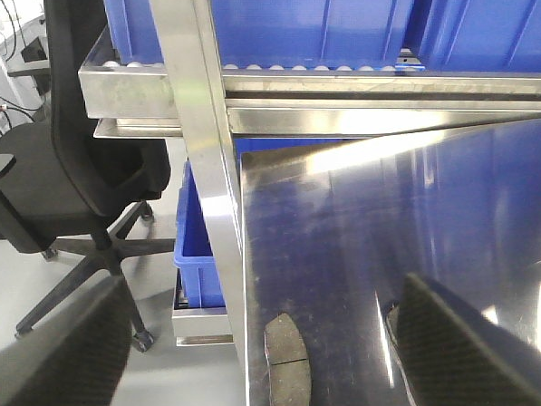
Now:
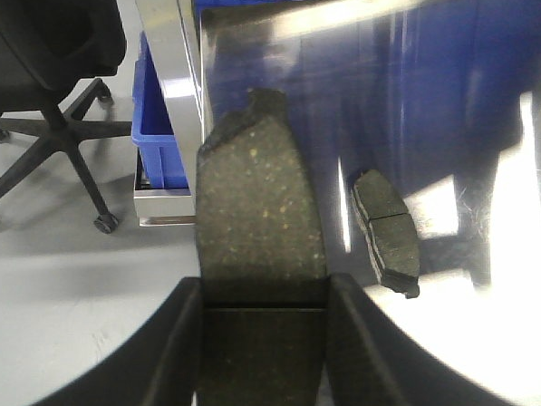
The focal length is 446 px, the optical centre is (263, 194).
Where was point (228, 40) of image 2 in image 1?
[265, 179]
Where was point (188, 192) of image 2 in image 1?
[224, 311]
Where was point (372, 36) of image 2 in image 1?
[395, 173]
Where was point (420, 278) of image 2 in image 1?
out of view
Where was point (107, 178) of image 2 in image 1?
[145, 295]
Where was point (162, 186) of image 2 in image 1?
[199, 305]
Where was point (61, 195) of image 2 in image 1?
hidden
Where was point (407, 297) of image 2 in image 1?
out of view
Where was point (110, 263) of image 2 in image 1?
[143, 384]
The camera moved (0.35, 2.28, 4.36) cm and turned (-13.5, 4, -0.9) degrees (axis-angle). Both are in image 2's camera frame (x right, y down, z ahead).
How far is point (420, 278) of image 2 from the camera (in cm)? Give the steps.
Match in image 1: out of view, so can't triangulate
Depth by eye ≈ 32.6 cm
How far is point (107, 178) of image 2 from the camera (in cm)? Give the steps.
Match in image 1: (145, 295)
Lens distortion: small
Corrected for the turn = (145, 295) rotated by (13.5, -4, 0.9) degrees = (113, 187)
Parallax in y = 187 − 178 = 9 px, too small to triangulate
Depth by eye ≈ 141.3 cm
